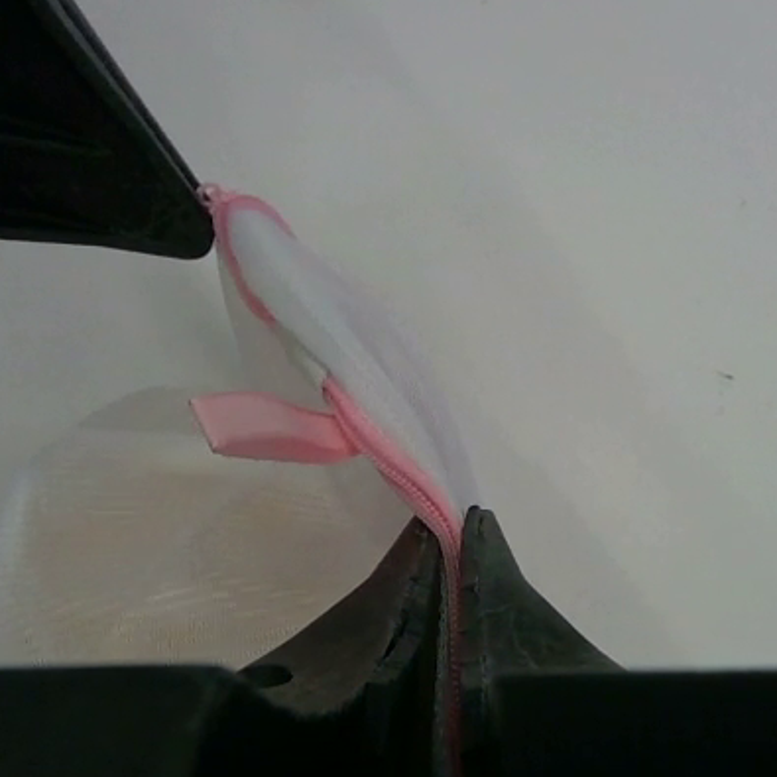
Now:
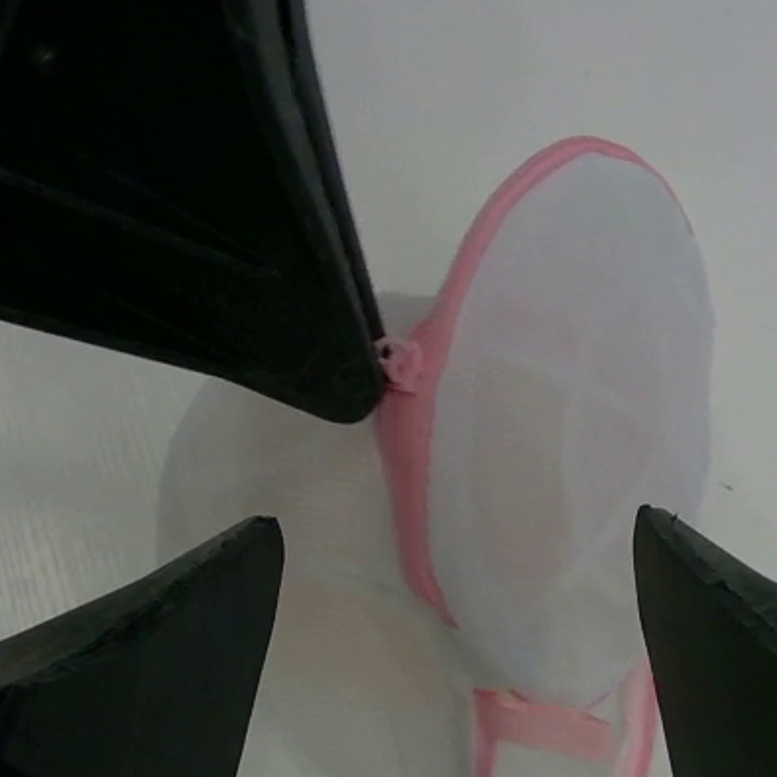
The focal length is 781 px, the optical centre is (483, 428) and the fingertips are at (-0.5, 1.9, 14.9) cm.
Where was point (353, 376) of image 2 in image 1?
[189, 217]
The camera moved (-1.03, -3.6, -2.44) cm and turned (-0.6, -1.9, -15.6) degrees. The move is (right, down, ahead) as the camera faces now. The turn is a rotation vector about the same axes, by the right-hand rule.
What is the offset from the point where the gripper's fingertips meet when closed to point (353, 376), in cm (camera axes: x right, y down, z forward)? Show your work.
In image 1: (189, 217)
Lens distortion: small
With the camera's turn undone = (189, 217) rotated by (0.6, 1.9, 15.6) degrees = (285, 143)
Parallax in y = 143 - 376 = -233 px
Pixels from centre = 143 - 428 = -285 px
Depth = (focal length × move down - pixels from centre × move ahead) / parallax = (781 × (-3.6) - (-285) × (-2.44)) / (-233) = (-2811.6 - 695.4) / (-233) = -3507 / (-233) = 15.1 cm
Right of the camera = (x - centre x) × depth / focal length = (353 - 483) × 15.1 / 781 = -2.5 cm
Down from the camera = (y - centre y) × depth / focal length = (376 - 428) × 15.1 / 781 = -1.0 cm
From the fingertips = (right, down, depth) - fingertips = (-2.5, -1.0, 15.1) - (-0.5, 1.9, 14.9) = (-2.0, -2.9, 0.2) cm
Would closing now pinch that exact spot? no
